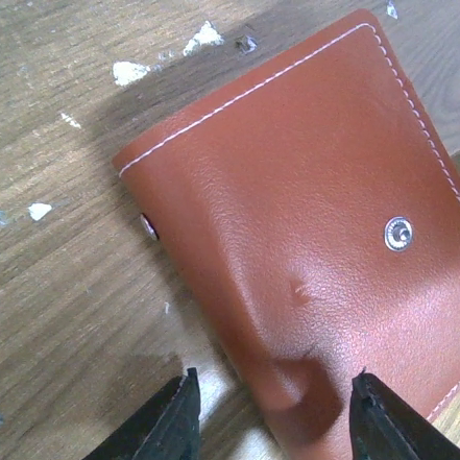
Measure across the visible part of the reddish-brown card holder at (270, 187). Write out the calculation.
Real size ≈ 10.0 cm
Opposite edges: (237, 79), (436, 414)
Apparent size = √((436 − 237)² + (414 − 79)²) = 390 px
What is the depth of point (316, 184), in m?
0.095
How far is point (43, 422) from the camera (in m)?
0.082
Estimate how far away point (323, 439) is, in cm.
9.8
